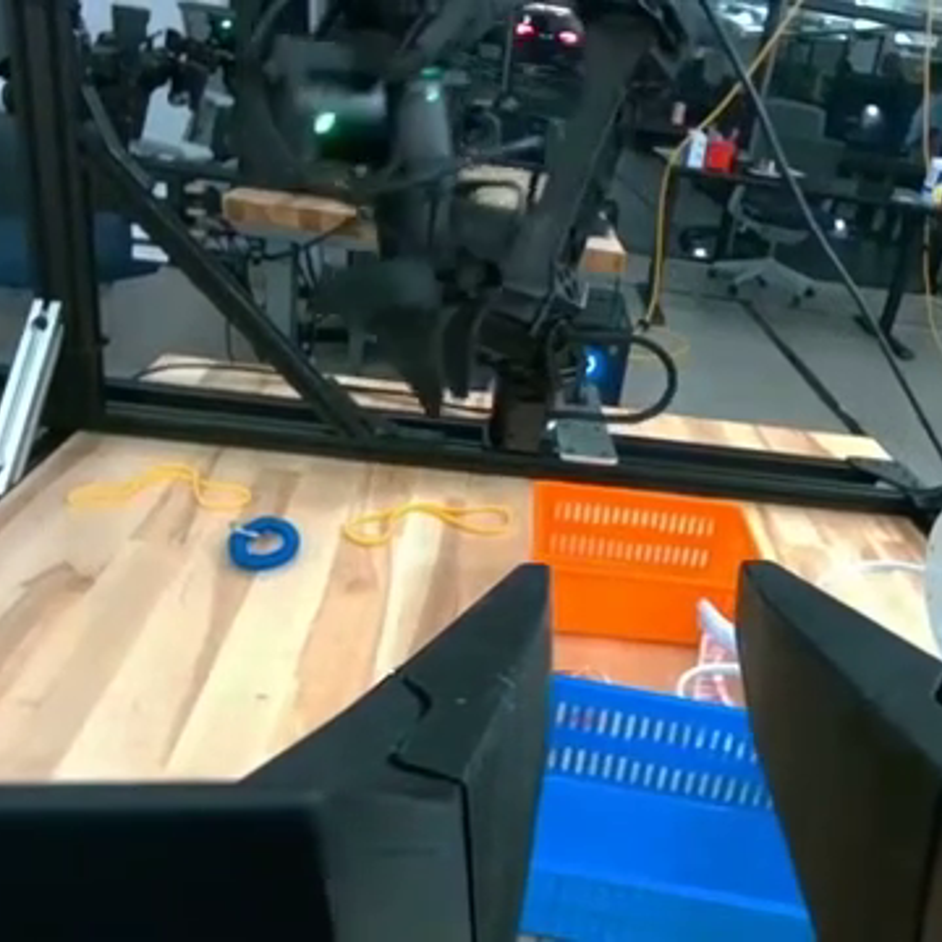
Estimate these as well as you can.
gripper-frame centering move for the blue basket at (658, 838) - right: 3 cm / down: 25 cm
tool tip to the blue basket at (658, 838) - 34 cm
